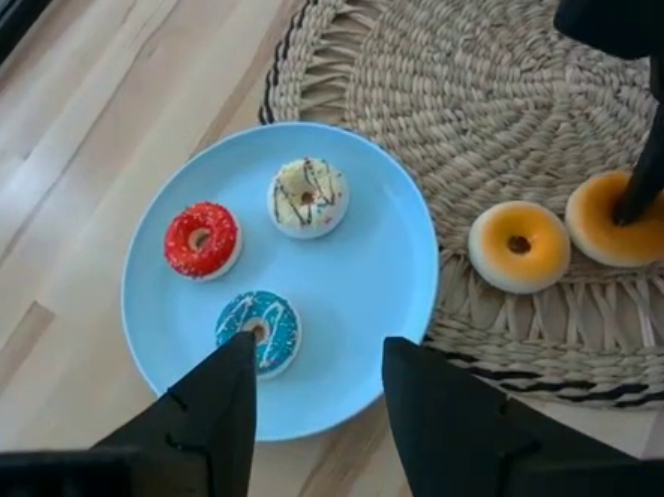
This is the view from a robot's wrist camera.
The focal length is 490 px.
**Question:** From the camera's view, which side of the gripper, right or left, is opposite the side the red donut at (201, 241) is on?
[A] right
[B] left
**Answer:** [A]

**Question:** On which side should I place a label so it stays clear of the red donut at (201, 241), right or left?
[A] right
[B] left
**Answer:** [A]

